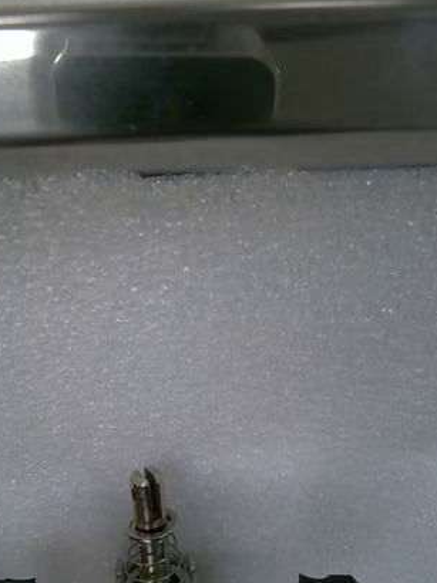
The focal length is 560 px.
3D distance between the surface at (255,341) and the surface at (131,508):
1.6 inches
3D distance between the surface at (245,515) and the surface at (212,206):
2.3 inches
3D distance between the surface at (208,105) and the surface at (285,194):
1.4 inches
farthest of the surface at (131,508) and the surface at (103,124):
the surface at (131,508)
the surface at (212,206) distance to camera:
3.5 inches
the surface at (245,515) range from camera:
4.1 inches
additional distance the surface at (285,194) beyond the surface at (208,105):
1.3 inches
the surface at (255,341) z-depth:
3.8 inches
